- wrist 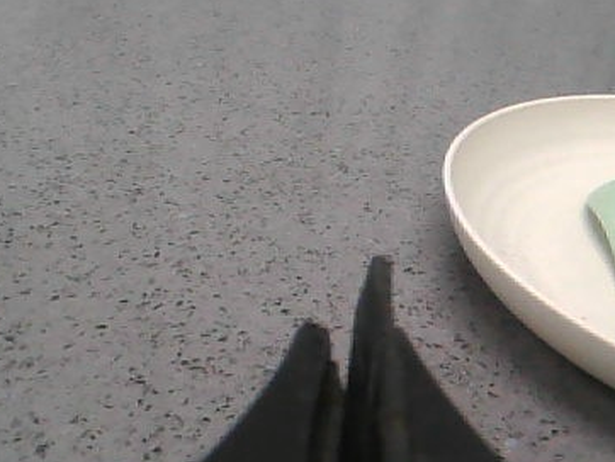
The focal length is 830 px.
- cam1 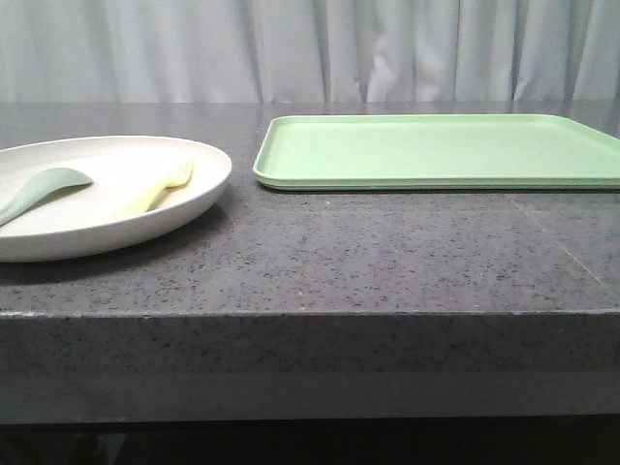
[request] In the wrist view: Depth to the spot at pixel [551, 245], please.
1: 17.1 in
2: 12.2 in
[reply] 2
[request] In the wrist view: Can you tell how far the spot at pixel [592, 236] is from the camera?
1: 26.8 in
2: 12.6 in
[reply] 2
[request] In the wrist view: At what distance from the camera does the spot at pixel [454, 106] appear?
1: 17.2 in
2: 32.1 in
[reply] 1
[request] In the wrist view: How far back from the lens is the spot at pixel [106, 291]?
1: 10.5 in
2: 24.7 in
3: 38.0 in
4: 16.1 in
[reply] 1
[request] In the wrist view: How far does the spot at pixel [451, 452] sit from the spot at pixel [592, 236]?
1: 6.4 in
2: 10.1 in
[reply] 2
